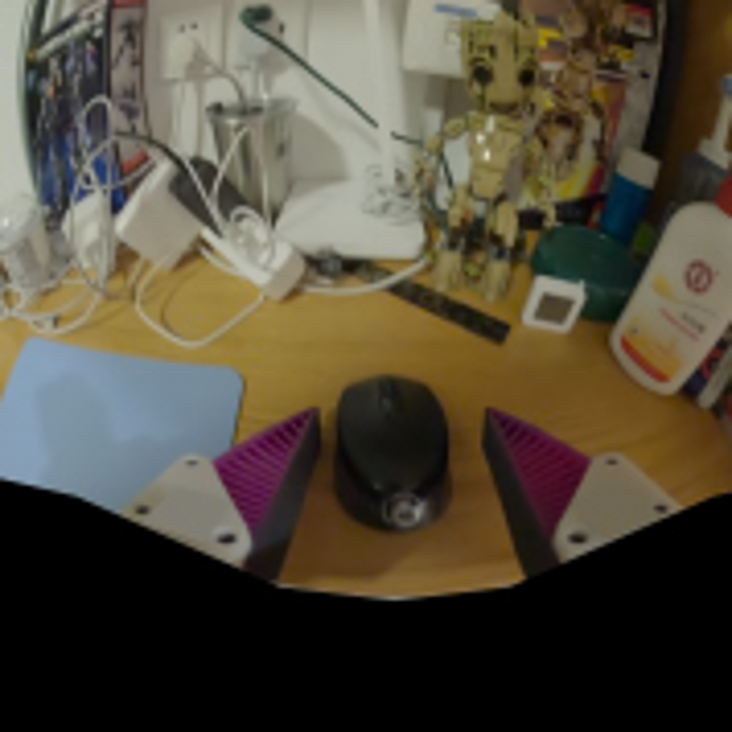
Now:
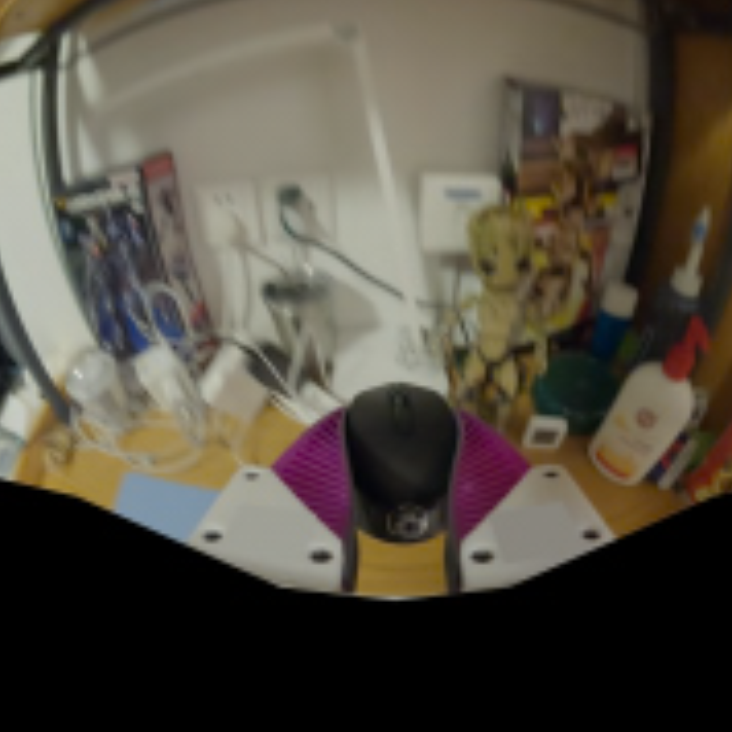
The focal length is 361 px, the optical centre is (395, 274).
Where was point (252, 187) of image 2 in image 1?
[221, 12]
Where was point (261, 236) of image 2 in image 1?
[220, 62]
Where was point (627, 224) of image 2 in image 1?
[643, 88]
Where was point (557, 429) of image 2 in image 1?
[570, 296]
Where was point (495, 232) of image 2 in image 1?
[493, 28]
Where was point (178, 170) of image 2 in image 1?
[149, 6]
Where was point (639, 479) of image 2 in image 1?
[678, 386]
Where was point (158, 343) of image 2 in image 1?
[92, 191]
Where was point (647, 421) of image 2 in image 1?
[700, 281]
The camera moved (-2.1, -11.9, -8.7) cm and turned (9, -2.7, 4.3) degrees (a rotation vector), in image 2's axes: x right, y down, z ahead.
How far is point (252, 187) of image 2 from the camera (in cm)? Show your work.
In image 1: (221, 12)
Lens distortion: too large to triangulate
Estimated depth ≈ 41.0 cm
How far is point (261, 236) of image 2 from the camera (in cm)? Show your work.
In image 1: (220, 62)
Lens distortion: too large to triangulate
Estimated depth ≈ 44.1 cm
